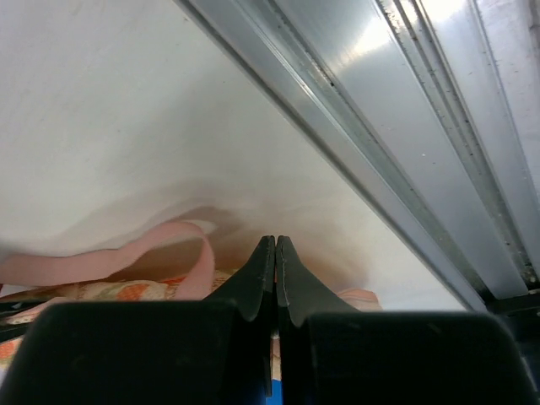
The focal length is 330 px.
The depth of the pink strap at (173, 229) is 7 inches.
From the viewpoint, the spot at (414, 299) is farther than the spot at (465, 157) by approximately 5 inches.
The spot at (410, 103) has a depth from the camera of 5 inches.
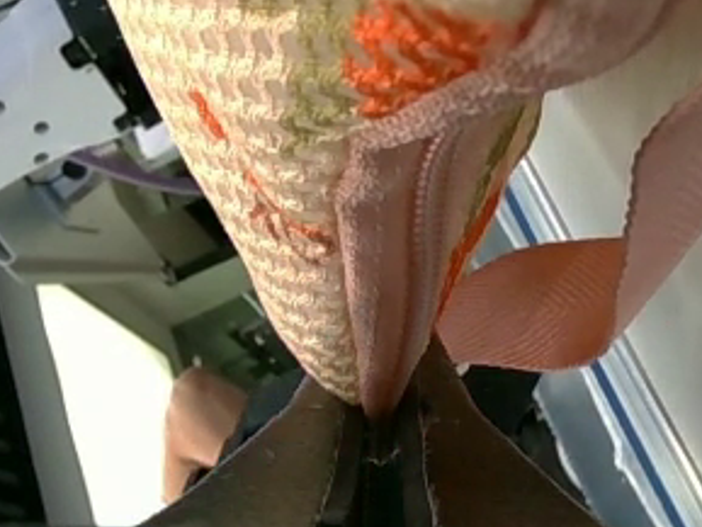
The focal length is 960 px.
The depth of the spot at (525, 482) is 3 inches.
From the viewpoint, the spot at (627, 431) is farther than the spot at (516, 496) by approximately 11 inches.
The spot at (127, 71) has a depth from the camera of 17 inches.
